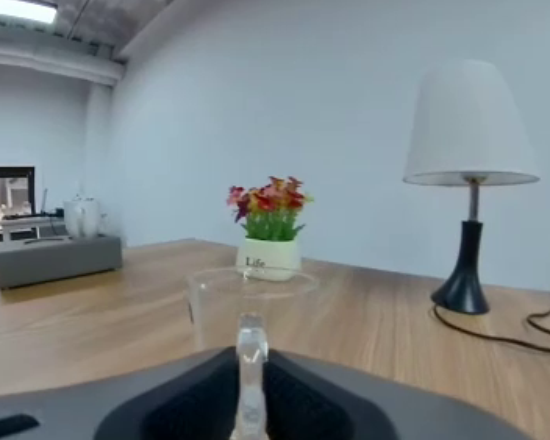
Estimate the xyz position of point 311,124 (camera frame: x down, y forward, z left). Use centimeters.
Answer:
(-45.7, 108.5, -17.9)

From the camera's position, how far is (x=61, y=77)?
6.838 feet

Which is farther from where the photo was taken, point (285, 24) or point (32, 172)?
point (32, 172)

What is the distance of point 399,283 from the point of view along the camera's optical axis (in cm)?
43.4

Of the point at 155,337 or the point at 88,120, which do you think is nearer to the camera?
the point at 155,337

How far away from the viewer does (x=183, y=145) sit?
1.613 metres

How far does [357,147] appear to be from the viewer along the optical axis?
982 millimetres

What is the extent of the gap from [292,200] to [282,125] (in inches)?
34.97

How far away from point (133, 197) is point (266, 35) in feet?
6.165

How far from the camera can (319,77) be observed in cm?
103.4

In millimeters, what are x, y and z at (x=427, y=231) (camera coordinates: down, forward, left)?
(41, 851, -597)

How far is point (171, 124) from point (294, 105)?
110.2 cm

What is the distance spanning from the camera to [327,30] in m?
0.978

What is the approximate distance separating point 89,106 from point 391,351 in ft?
11.832

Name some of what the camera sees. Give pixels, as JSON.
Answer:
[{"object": "cup", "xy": [249, 292]}]

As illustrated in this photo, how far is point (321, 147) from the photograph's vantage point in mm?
1072

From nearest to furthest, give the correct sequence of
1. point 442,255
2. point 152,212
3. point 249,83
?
point 442,255, point 249,83, point 152,212

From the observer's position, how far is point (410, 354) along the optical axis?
0.703ft
